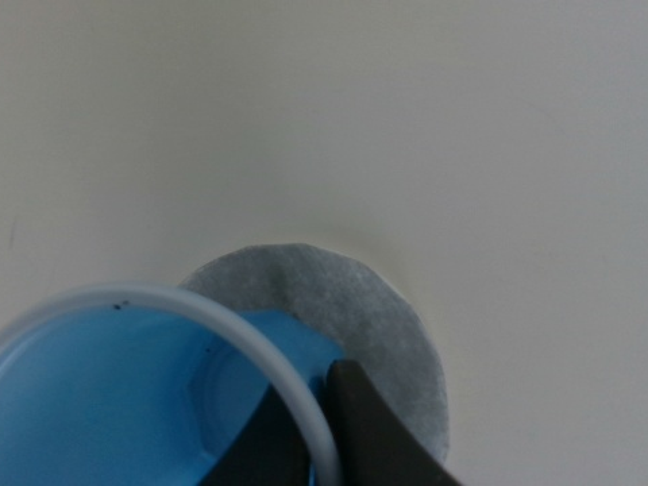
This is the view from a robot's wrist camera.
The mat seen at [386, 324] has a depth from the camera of 17.1cm.
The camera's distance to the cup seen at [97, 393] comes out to 15.2cm.
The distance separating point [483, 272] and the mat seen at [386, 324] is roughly 3.0cm.
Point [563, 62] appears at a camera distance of 17.3cm.
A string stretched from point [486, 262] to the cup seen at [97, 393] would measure 10.9cm.
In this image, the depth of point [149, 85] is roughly 18.5cm.
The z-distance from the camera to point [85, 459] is 14.5cm.
